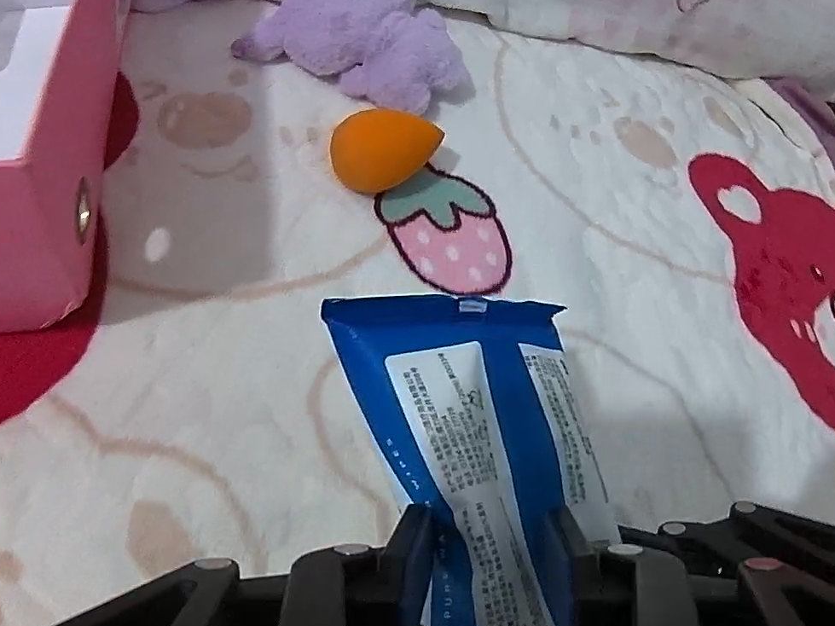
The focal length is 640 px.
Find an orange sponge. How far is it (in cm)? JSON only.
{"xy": [381, 150], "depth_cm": 27.7}
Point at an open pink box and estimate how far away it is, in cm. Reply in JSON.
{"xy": [52, 215], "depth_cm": 15.9}
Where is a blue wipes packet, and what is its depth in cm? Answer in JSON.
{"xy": [470, 401], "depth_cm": 16.2}
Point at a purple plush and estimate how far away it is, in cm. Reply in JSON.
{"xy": [360, 38], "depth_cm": 28.7}
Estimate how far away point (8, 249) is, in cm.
15.6
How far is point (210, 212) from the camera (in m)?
0.262
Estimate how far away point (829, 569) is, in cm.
15.2
